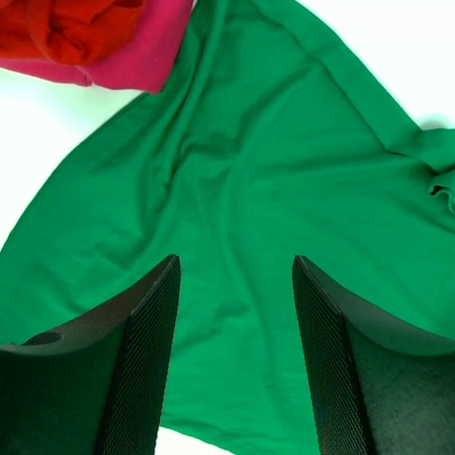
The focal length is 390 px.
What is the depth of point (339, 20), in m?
0.347
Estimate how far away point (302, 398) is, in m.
0.425
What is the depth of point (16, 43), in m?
0.265
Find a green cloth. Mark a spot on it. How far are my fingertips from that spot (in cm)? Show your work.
Where the fingertips would meet: at (235, 266), depth ≈ 14.9 cm
Green cloth: at (273, 153), depth ≈ 36.4 cm
Ahead = object depth - fingertip depth = 36.4 - 14.9 = 21.5 cm
Right of the fingertips ≈ 3.1 cm
Down from the fingertips ≈ -7.8 cm
Straight-line distance = √(ahead² + right² + down²) = √(21.5² + 3.1² + (-7.8)²) = 23.1 cm
